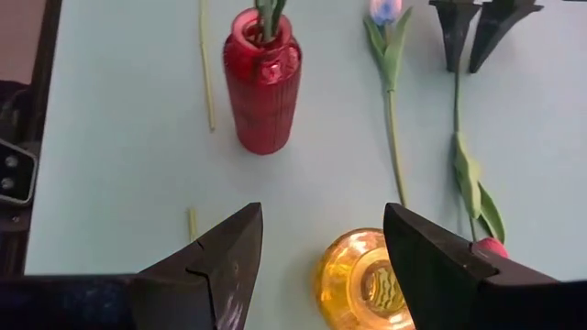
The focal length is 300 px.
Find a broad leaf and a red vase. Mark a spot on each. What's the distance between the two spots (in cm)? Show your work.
Broad leaf: pixel (392, 55), depth: about 32.2 cm
Red vase: pixel (261, 64), depth: about 17.4 cm
Gap in the image plane: about 13.9 cm
Depth gap = 32.2 - 17.4 = 14.8 cm
Straight-line distance = sqrt(gap in the image plane^2 + depth gap^2) = sqrt(13.9^2 + 14.8^2) = 20.3 cm
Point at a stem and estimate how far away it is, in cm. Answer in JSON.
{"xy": [390, 92], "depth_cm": 32.4}
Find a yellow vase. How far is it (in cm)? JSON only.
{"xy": [359, 296], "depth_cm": 16.3}
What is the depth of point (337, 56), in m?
0.334
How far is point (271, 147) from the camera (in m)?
0.273
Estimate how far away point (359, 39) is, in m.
0.345
